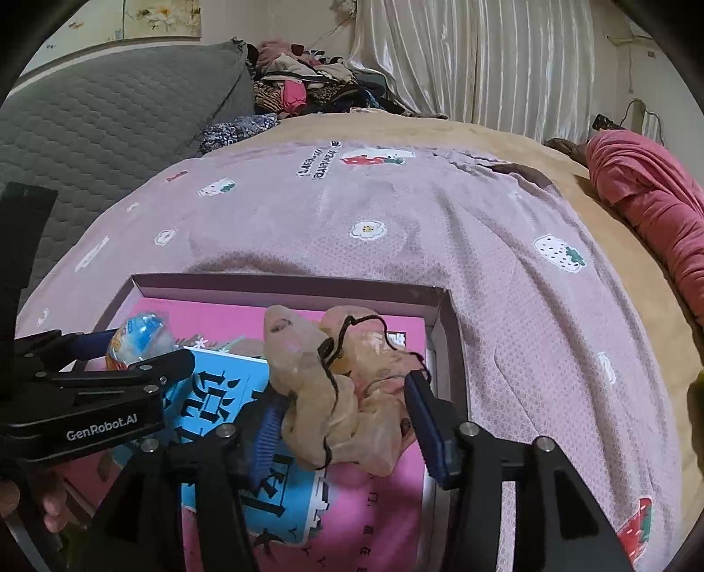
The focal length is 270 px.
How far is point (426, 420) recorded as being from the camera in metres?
0.084

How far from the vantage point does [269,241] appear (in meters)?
0.266

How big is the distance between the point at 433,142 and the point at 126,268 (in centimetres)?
72.7

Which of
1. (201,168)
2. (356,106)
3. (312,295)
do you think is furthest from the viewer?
(356,106)

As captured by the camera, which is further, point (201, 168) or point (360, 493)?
point (201, 168)

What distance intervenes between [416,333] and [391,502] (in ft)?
0.375

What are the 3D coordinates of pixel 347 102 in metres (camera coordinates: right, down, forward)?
(-0.013, -1.212, 1.264)

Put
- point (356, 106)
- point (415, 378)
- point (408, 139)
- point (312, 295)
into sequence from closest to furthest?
1. point (415, 378)
2. point (312, 295)
3. point (408, 139)
4. point (356, 106)

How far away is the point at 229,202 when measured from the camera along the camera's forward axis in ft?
1.140

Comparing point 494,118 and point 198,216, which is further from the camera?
point 494,118

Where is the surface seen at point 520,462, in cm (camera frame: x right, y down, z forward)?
(5.3, 4.8, 6.2)

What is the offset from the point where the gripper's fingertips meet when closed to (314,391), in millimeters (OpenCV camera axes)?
(-15, -3, -27)

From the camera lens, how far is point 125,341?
0.135 meters

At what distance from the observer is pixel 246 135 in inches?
33.30

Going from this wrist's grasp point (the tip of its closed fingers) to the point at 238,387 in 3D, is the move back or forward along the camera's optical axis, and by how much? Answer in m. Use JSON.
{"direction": "forward", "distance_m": 0.038}

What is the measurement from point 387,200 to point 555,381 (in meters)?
0.267

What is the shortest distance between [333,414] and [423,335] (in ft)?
0.333

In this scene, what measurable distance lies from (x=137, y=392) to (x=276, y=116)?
1.352m

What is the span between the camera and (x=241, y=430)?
7.4cm

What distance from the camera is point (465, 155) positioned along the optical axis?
47.6 centimetres

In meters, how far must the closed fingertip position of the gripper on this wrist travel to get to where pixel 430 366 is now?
0.066

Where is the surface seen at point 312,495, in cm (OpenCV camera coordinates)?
(-2.1, 10.3, 12.2)

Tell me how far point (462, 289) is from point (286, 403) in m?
0.164

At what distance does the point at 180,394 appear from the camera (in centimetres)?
16.3

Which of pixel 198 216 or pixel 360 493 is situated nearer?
pixel 360 493

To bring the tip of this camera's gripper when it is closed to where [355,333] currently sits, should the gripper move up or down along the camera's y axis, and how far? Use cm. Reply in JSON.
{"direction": "up", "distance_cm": 2.4}

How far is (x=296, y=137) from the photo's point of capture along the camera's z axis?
0.723 m
